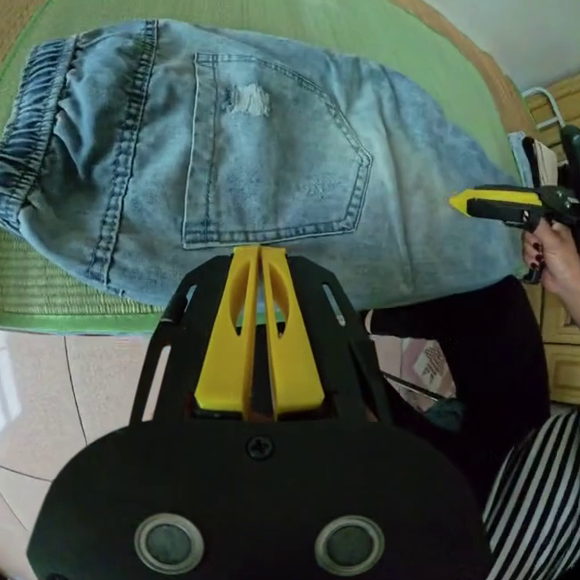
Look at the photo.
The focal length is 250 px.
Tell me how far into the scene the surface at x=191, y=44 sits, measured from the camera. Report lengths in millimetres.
212 millimetres
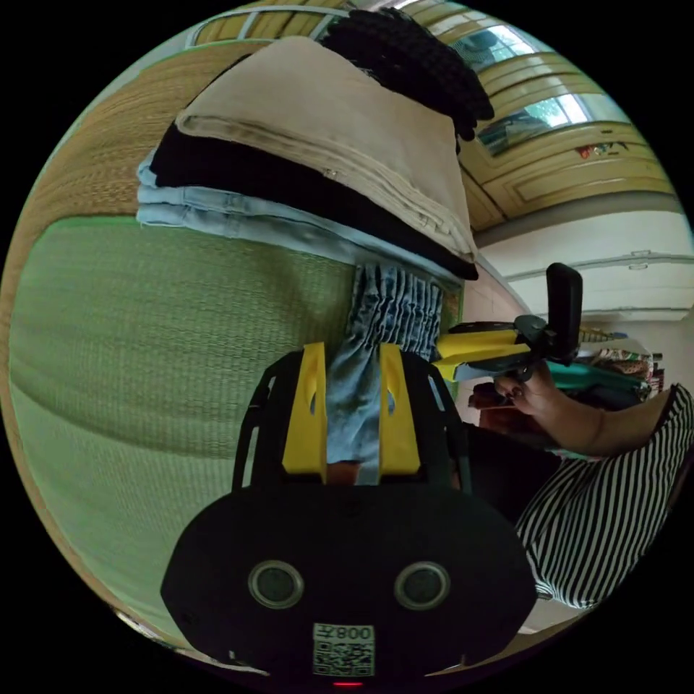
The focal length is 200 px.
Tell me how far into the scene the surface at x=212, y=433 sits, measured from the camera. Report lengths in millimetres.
175 millimetres
